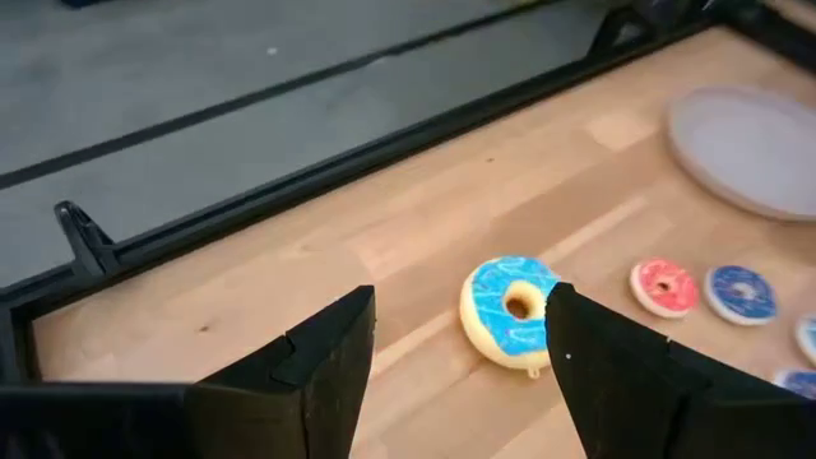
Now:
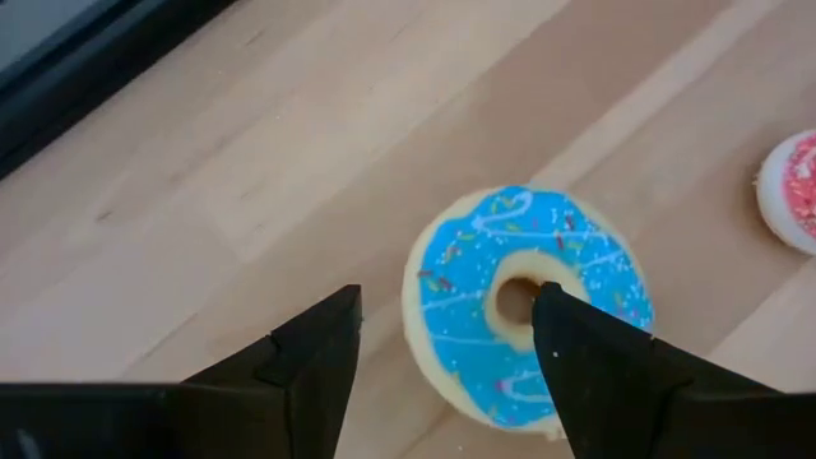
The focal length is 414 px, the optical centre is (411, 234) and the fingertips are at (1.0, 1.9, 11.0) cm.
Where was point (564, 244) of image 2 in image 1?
[539, 280]
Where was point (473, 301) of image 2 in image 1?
[497, 296]
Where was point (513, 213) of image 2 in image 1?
[516, 264]
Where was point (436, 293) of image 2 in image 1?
[480, 290]
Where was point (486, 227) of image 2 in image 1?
[504, 268]
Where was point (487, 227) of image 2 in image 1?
[505, 268]
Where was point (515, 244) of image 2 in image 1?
[518, 276]
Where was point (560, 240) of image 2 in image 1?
[538, 278]
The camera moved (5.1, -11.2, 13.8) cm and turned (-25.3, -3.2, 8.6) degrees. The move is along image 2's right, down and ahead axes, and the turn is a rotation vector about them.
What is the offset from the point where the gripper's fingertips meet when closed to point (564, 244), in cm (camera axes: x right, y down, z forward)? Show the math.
Match in image 1: (539, 280)
Lens distortion: small
With the camera's turn undone = (539, 280) rotated by (25.3, 3.2, -8.6) degrees = (565, 67)
Shift in y = 67 − 244 = -177 px
Pixels from centre = 67 − 234 = -167 px
Depth = (focal length × move down − pixels from centre × move ahead) ÷ shift = (414 × (-11.2) − (-167) × 13.8) ÷ (-177) = (-4636.8 − (-2304.6)) ÷ (-177) = -2332.2 ÷ (-177) = 13.2 cm
Right of the camera = (x − centre x) × depth ÷ focal length = (564 − 411) × 13.2 ÷ 414 = 4.9 cm
Down from the camera = (y − centre y) × depth ÷ focal length = (244 − 234) × 13.2 ÷ 414 = 0.3 cm
From the fingertips = (right, down, depth) − fingertips = (4.9, 0.3, 13.2) − (1.0, 1.9, 11.0) = (3.9, -1.6, 2.2) cm
Between the fingers? no
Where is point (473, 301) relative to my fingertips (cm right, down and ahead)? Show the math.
Match in image 1: (497, 296)
Lens distortion: small
With the camera's turn undone = (497, 296) rotated by (25.3, 3.2, -8.6) degrees = (520, 93)
Shift in y = 93 − 301 = -208 px
Pixels from centre = 93 − 234 = -141 px
Depth = (focal length × move down − pixels from centre × move ahead) ÷ shift = (414 × (-11.2) − (-141) × 13.8) ÷ (-208) = (-4636.8 − (-1945.8)) ÷ (-208) = -2691 ÷ (-208) = 12.9 cm
Right of the camera = (x − centre x) × depth ÷ focal length = (473 − 411) × 12.9 ÷ 414 = 1.9 cm
Down from the camera = (y − centre y) × depth ÷ focal length = (301 − 234) × 12.9 ÷ 414 = 2.1 cm
From the fingertips = (right, down, depth) − fingertips = (1.9, 2.1, 12.9) − (1.0, 1.9, 11.0) = (0.9, 0.2, 1.9) cm
Between the fingers? no
